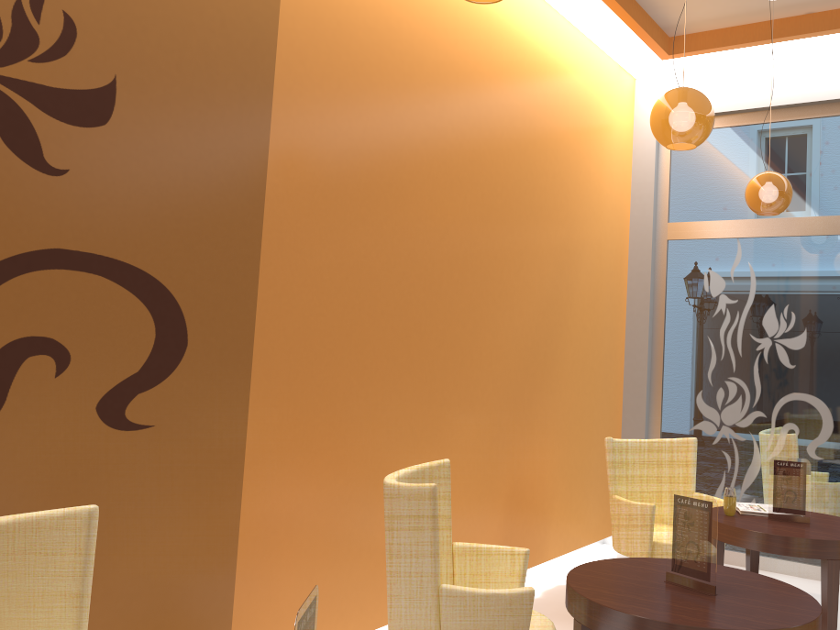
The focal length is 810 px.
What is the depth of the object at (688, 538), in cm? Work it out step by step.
Edge pixels: (700, 499), (691, 589)
Real span ≈ 32.4 cm
Span in the image = √((700 − 691)² + (589 − 499)²) = 90 px
Depth = focal length × real span ÷ span in the image = 810 × 32.4 ÷ 90 = 291.6 cm
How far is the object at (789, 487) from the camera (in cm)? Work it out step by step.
Edge pixels: (792, 461), (791, 520)
Real span ≈ 31.8 cm
Span in the image = √((792 − 791)² + (520 − 461)²) = 59 px
Depth = focal length × real span ÷ span in the image = 810 × 31.8 ÷ 59 = 436.6 cm
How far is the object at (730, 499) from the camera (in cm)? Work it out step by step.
Edge pixels: (730, 486), (730, 516)
Real span ≈ 15.9 cm
Span in the image = 516 − 486 = 30 px
Depth = focal length × real span ÷ span in the image = 810 × 15.9 ÷ 30 = 429.3 cm
